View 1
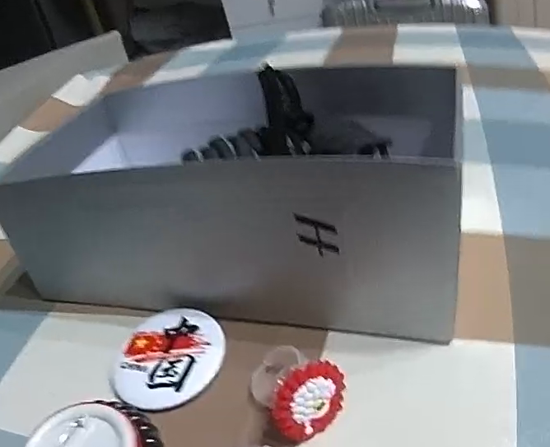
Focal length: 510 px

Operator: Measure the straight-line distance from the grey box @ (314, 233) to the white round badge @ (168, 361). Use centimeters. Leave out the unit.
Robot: 6.5
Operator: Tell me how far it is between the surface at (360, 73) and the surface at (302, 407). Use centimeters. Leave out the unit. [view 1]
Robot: 14.3
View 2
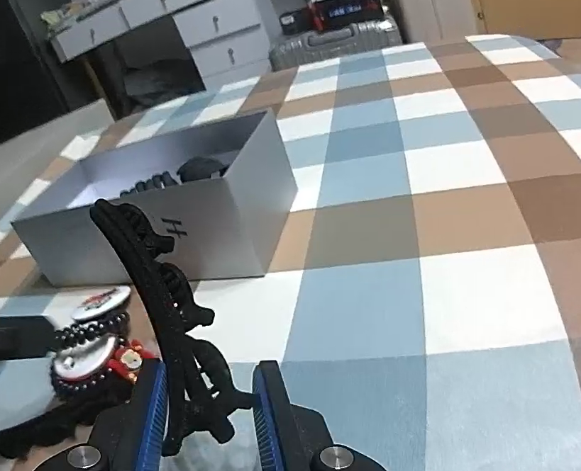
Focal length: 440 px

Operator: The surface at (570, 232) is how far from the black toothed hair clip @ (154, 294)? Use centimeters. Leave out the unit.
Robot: 20.7
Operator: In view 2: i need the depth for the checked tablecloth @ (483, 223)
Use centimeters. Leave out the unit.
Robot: 22.7
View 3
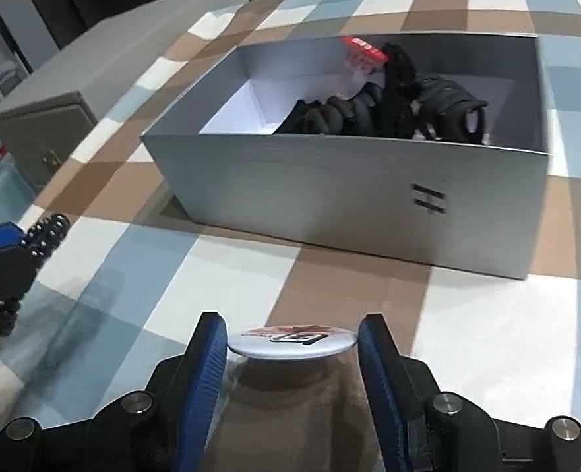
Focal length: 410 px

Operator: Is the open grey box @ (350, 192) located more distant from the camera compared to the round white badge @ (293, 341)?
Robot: Yes
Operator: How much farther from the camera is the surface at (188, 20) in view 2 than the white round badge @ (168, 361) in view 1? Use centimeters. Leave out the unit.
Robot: 143.5
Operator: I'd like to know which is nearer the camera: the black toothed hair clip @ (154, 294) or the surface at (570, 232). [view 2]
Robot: black toothed hair clip @ (154, 294)
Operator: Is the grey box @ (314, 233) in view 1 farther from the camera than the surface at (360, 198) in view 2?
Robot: No
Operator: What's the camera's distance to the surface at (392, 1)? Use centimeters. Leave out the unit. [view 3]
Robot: 39.7
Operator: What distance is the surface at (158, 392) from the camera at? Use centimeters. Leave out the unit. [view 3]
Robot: 8.2
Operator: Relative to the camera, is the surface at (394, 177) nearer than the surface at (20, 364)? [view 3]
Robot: Yes
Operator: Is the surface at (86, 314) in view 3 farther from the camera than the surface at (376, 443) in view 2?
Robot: Yes
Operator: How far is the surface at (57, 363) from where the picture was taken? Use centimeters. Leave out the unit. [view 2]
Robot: 20.8
